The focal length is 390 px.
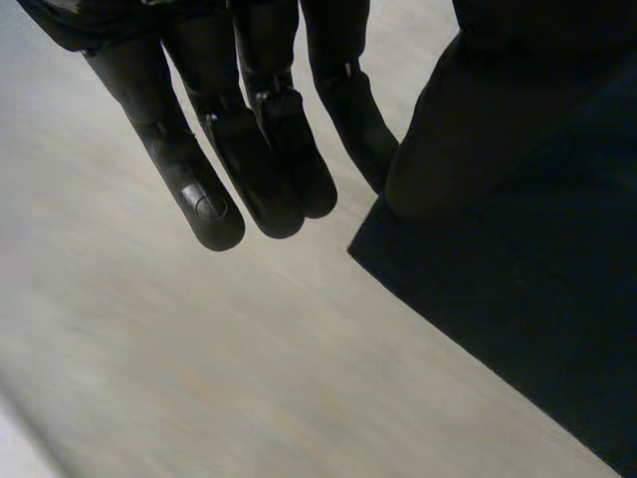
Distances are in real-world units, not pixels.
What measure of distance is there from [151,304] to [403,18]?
0.62m

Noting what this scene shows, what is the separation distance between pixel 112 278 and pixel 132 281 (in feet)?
0.12

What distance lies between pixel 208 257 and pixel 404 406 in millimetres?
354

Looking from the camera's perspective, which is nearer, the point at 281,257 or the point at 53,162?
the point at 281,257

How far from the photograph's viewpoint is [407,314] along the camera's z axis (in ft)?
1.77

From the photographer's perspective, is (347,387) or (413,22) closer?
(347,387)

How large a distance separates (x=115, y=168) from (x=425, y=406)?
61.6 cm

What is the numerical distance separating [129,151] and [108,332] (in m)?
0.30

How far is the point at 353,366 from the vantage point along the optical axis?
0.53m

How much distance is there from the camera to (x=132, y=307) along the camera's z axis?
1.966 ft

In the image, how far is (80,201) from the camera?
2.166 ft

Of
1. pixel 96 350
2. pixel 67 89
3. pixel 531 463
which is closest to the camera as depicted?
pixel 531 463

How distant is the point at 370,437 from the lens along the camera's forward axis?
508mm

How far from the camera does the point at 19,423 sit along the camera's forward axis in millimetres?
579

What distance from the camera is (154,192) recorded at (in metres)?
0.64

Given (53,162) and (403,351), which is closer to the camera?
(403,351)

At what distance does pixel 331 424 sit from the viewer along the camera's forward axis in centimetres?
51.8

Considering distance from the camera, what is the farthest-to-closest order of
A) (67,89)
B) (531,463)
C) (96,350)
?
(67,89), (96,350), (531,463)

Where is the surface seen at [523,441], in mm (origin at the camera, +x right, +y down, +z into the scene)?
(253, 248, 482)

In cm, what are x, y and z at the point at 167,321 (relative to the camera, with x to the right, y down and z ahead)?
(-22.8, 11.9, 58.6)

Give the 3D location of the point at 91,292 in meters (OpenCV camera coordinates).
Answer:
(-0.363, 0.079, 0.616)

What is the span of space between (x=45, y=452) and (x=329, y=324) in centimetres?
45.5

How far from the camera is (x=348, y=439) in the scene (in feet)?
1.68
